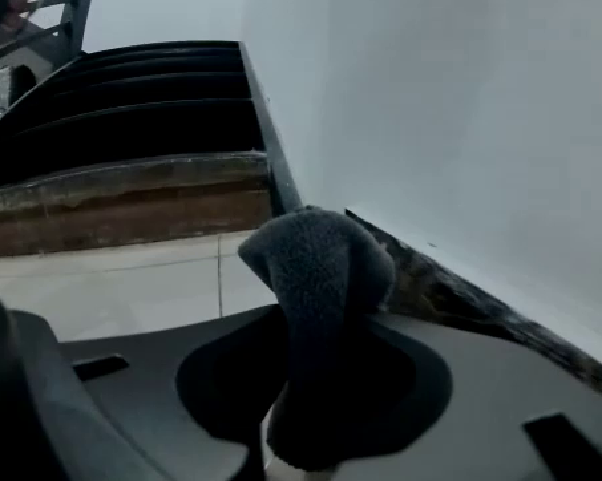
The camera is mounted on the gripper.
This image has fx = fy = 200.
Q1. Work out how far the spot at (379,319) is from the spot at (312,298).
a: 1.8 in b: 1.1 in
A1. b: 1.1 in

Q2. Work out how far the spot at (136,180) is from the spot at (209,266).
a: 4.2 in b: 35.4 in c: 8.6 in d: 17.4 in
A2. c: 8.6 in

Q3. Work out how far the spot at (297,166) is from the spot at (461,186).
a: 4.6 in b: 48.5 in c: 10.1 in d: 22.1 in
A3. c: 10.1 in

Q4. Where along the depth axis is the spot at (209,266), counting from the camera?
a: 13.2 in b: 2.1 in c: 7.2 in d: 3.9 in
A4. a: 13.2 in

Q5. Is distance camera to the spot at (297,166) smaller than 6 in?
a: Yes b: No
A5. b: No

Q6. How far is the spot at (379,319) from me, looking through this camera?
a: 2.2 in b: 3.1 in c: 1.6 in d: 1.1 in
A6. b: 3.1 in

